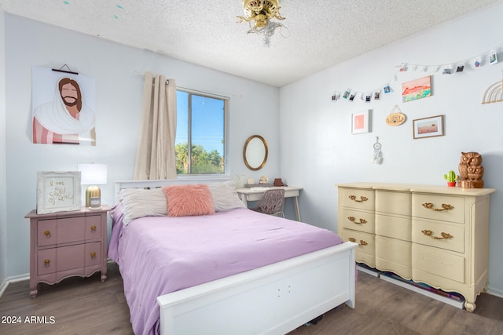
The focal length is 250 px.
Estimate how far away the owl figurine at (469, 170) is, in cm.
219.9
